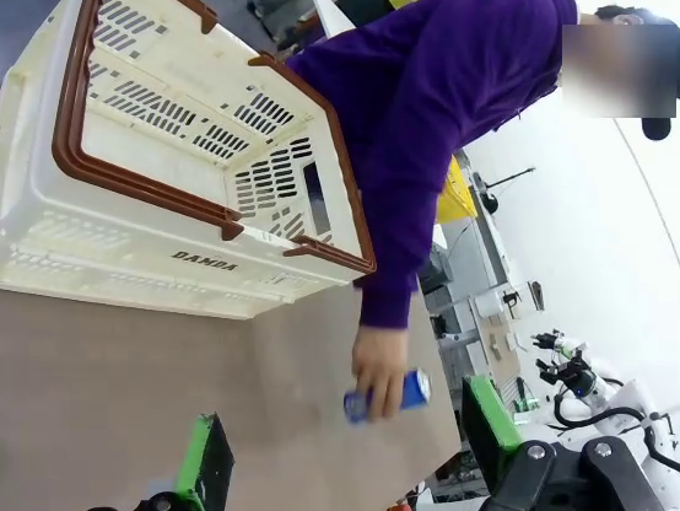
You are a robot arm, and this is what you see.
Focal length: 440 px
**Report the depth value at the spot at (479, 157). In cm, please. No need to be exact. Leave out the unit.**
482

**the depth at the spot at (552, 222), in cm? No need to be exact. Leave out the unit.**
431

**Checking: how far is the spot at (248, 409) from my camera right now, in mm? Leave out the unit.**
519

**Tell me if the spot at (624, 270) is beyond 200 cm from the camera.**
Yes

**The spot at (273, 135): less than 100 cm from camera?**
Yes

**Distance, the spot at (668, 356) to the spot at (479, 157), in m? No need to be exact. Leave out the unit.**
2.99

